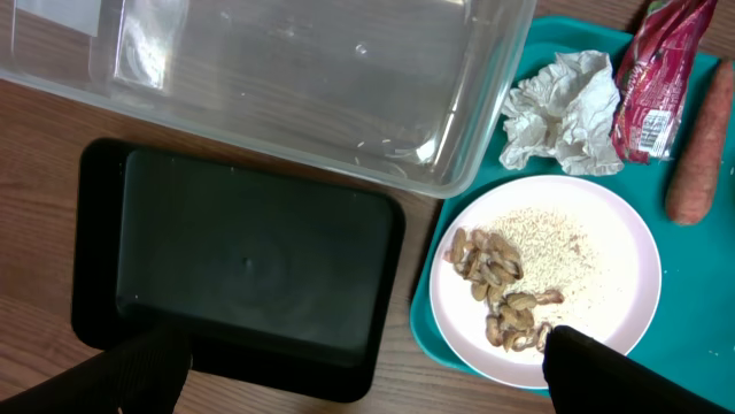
Question: How far do the fingertips need to slide left or right to match up with the plate seen at column 565, row 194?
Answer: Taken left-right from the claw, the plate seen at column 565, row 194 is located 16.1 cm right.

Question: Given the gripper's current pointing direction, how far ahead of the fingertips is the plate seen at column 565, row 194?
Answer: Along the tool axis, the plate seen at column 565, row 194 sits beyond the tool tip by 20.8 cm.

